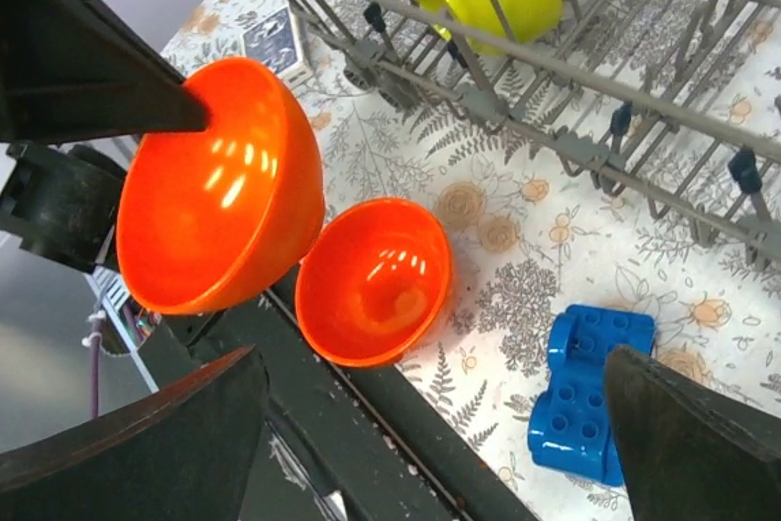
<question>Say whether the orange bowl at (220, 210) is less than 40 cm from the pincer tips. Yes or no?</question>
<answer>Yes</answer>
